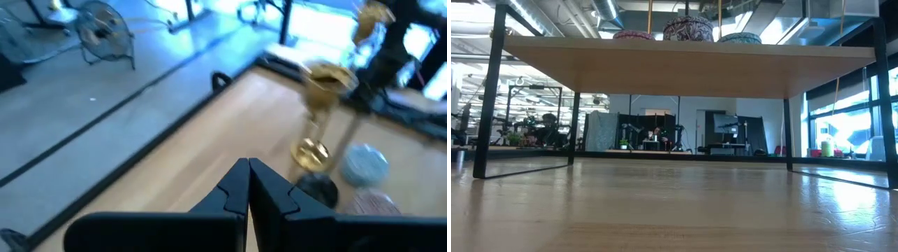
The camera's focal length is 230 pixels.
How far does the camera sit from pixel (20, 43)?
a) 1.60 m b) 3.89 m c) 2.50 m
c) 2.50 m
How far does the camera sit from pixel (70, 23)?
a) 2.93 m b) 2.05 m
a) 2.93 m
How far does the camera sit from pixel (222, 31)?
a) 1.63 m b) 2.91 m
b) 2.91 m
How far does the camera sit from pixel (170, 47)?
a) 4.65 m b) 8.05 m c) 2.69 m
c) 2.69 m
